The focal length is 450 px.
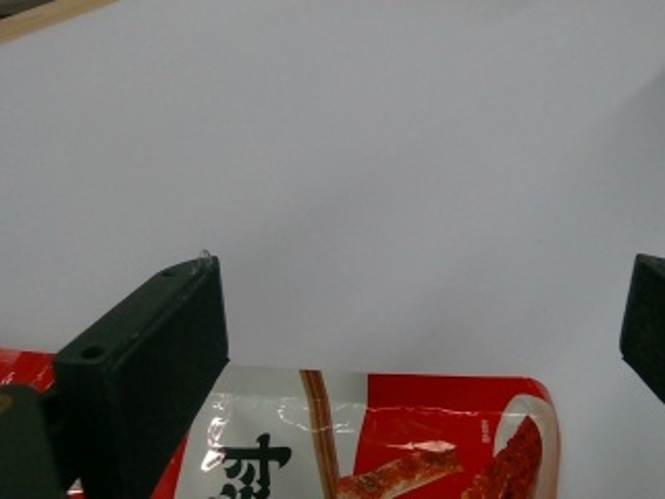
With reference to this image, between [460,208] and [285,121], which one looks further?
[285,121]

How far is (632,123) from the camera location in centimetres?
21.3

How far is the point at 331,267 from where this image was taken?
7.44 inches

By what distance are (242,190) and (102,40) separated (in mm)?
181

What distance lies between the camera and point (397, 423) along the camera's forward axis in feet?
0.438

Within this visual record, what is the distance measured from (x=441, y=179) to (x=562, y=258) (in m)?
0.065

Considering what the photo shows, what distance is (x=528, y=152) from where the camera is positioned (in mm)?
211

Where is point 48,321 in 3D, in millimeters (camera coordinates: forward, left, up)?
(192, 114, -29)

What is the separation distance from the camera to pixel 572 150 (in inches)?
8.17

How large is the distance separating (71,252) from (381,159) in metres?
0.147

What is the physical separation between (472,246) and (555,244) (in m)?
0.034

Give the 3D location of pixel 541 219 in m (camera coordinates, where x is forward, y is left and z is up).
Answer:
(0.188, -0.091, 0.013)

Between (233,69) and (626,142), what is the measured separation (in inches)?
8.72

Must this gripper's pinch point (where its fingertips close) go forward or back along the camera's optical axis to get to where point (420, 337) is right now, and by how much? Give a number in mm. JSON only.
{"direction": "forward", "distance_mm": 53}

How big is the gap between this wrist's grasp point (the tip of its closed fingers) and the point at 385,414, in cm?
4.9

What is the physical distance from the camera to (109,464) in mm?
64

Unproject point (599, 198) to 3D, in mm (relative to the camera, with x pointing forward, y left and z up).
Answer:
(190, -119, 23)

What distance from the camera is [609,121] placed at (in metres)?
0.216

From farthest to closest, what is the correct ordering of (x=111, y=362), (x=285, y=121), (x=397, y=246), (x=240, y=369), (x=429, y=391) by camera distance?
(x=285, y=121)
(x=397, y=246)
(x=240, y=369)
(x=429, y=391)
(x=111, y=362)

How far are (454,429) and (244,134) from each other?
181 millimetres

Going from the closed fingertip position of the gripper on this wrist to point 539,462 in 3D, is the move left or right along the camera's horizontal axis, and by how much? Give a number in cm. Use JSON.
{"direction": "right", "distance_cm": 3.7}

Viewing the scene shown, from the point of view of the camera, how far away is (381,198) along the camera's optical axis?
206mm

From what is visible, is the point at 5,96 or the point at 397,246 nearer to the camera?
the point at 397,246

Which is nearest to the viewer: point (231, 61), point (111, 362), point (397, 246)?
point (111, 362)

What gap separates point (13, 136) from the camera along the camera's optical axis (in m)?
0.265

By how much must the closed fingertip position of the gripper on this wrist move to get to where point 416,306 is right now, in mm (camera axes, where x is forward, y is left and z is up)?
(61, -13, -15)

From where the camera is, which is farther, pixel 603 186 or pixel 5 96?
pixel 5 96
